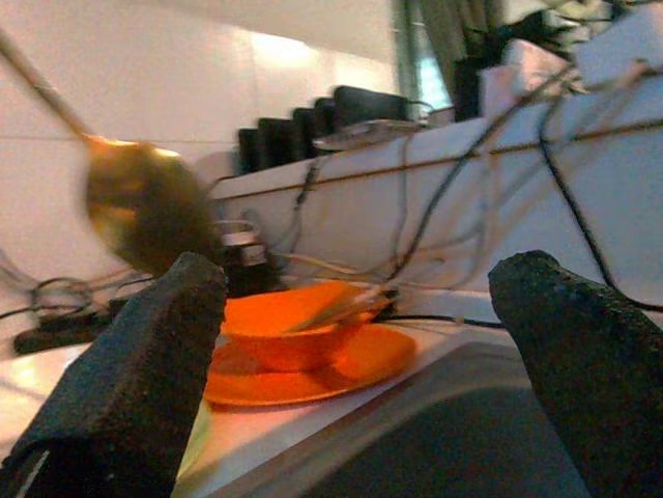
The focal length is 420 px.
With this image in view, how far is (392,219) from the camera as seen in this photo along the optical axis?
0.538 m

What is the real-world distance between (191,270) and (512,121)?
38.9 centimetres

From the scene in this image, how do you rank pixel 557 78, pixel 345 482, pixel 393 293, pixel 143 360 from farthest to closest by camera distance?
pixel 393 293
pixel 557 78
pixel 345 482
pixel 143 360

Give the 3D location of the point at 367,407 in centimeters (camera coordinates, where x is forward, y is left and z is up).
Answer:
(32.6, -2.9, -12.8)

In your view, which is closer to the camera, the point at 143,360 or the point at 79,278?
the point at 143,360

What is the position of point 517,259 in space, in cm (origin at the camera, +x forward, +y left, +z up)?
(9.7, -4.4, -0.4)

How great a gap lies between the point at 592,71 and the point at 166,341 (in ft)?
1.278

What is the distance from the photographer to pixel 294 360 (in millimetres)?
379

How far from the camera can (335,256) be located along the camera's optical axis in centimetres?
63.5

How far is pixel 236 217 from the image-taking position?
0.859 metres

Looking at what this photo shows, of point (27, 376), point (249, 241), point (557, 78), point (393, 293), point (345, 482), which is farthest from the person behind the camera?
point (249, 241)

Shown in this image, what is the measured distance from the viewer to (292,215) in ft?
2.342

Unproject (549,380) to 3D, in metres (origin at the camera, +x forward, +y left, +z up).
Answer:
(0.080, -0.043, -0.027)

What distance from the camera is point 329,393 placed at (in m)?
0.333

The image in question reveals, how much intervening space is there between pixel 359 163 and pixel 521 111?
21.8 centimetres

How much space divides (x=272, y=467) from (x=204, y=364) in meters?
0.217

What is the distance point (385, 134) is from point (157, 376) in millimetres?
463

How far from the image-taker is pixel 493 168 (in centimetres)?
43.1

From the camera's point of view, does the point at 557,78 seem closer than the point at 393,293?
Yes

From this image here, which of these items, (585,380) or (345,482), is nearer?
(585,380)

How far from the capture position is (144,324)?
0.223 ft

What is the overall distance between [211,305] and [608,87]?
1.230ft

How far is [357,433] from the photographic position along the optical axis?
296 mm
